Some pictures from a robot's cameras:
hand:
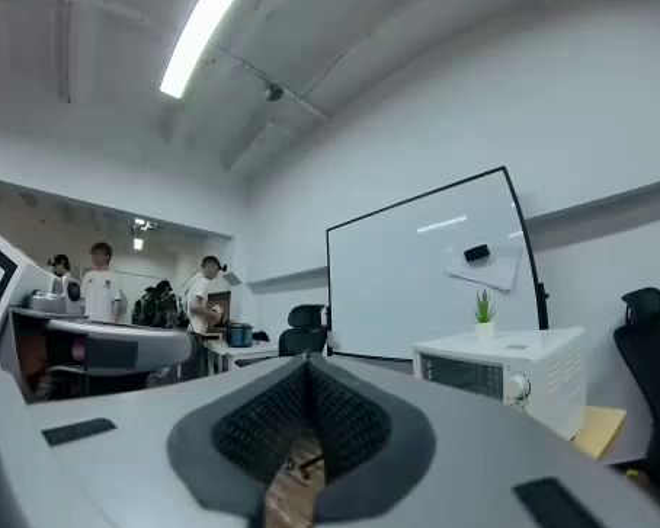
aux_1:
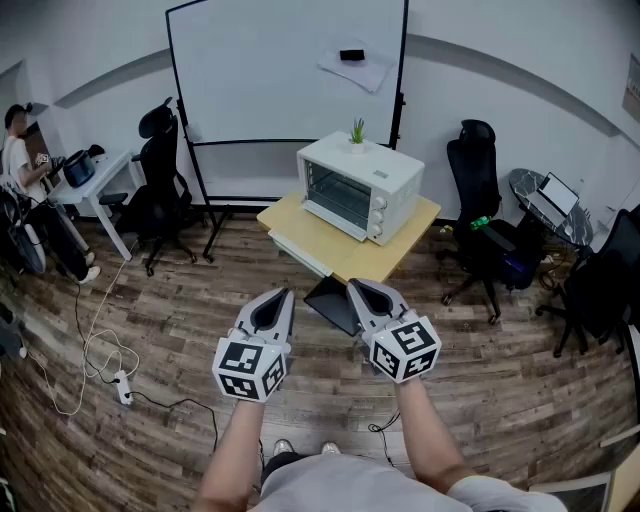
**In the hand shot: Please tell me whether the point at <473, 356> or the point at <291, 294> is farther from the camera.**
The point at <291, 294>

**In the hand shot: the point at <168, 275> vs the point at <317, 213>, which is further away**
The point at <168, 275>

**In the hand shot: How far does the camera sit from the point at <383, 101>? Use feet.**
5.3 feet

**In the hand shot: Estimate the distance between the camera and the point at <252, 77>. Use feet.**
5.4 feet

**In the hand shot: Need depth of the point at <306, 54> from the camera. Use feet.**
4.8 feet

